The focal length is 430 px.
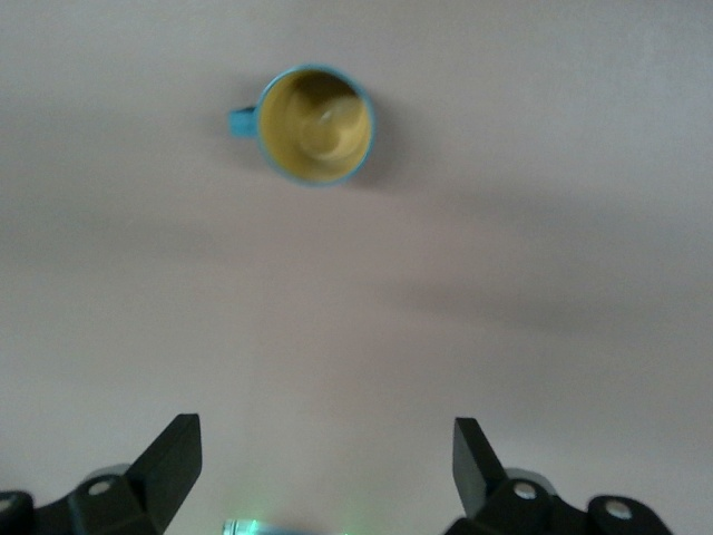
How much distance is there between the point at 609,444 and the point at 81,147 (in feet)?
2.202

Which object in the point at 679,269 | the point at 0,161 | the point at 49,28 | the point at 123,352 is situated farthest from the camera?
the point at 123,352

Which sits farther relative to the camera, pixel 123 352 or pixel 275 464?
pixel 275 464

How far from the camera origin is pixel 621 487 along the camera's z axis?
1.822ft

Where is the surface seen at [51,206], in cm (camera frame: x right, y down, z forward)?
(-30.6, -6.2, 42.5)

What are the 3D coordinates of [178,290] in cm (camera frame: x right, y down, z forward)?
(-19.2, 2.2, 45.7)

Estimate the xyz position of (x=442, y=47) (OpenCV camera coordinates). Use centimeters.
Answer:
(7.1, -18.8, 36.2)

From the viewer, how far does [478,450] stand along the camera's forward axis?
123 mm

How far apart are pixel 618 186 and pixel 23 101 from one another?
0.554 m

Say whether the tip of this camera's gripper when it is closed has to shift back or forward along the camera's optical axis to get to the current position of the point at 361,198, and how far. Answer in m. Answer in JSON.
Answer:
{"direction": "forward", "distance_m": 0.251}

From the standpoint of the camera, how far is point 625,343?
0.472 m

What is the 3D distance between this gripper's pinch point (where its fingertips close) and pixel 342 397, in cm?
35.6

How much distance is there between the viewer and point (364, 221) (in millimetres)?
424

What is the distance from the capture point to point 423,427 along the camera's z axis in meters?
0.523

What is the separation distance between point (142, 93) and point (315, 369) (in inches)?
12.88

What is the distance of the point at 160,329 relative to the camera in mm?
477

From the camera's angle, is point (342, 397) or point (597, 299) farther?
point (342, 397)

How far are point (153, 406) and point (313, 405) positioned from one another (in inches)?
7.71

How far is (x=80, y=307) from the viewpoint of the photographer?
468 millimetres

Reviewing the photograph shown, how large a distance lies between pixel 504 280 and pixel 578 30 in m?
0.231

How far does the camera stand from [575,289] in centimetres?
44.7

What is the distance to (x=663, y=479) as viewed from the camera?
54.9cm

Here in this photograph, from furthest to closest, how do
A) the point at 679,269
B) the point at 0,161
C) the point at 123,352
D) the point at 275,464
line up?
1. the point at 275,464
2. the point at 123,352
3. the point at 679,269
4. the point at 0,161

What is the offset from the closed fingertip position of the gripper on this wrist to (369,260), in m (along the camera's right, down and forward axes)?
(0.021, -0.069, 0.276)

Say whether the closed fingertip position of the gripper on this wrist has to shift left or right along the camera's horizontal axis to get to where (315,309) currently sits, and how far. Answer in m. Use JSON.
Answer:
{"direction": "left", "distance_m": 0.036}

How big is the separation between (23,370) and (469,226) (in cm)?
53.5

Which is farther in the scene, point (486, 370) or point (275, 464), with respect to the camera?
point (275, 464)
